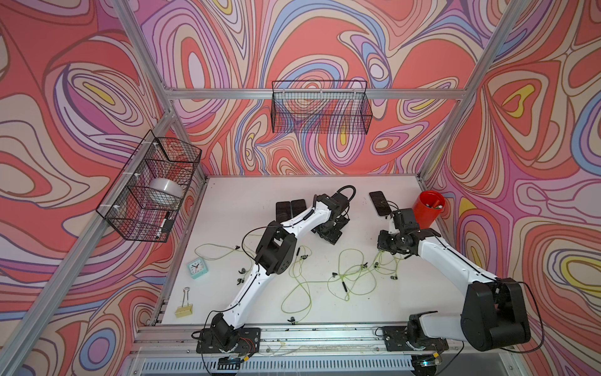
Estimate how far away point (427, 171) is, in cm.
121.8
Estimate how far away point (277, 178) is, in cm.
126.9
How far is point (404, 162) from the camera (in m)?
1.22
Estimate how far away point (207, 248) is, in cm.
96.5
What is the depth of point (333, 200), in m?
0.77
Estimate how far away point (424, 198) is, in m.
0.96
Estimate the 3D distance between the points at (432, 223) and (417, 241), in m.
0.47
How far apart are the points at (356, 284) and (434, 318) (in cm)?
30.8
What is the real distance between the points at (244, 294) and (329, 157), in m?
0.79
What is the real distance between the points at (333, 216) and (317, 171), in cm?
52.4
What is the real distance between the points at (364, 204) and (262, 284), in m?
0.66
